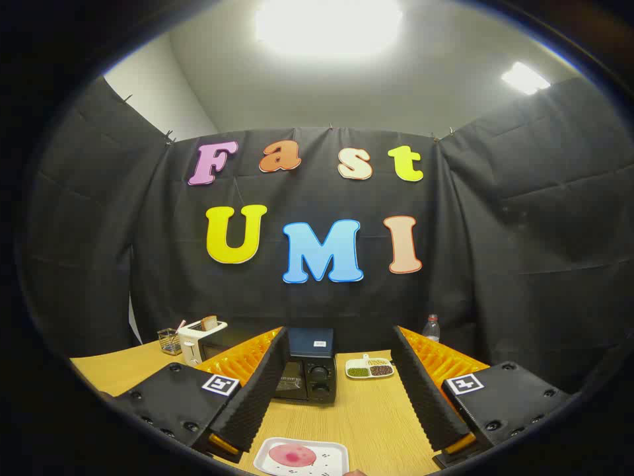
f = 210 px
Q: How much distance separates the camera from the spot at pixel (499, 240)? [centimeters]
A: About 62.2 centimeters.
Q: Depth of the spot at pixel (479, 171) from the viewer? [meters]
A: About 0.708 meters.
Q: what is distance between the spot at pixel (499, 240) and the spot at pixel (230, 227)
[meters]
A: About 1.188 meters.
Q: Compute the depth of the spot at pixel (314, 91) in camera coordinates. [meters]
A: About 1.628 meters.
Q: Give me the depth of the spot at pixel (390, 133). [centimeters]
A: About 107.0 centimeters.
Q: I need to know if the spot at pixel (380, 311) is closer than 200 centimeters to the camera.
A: Yes.
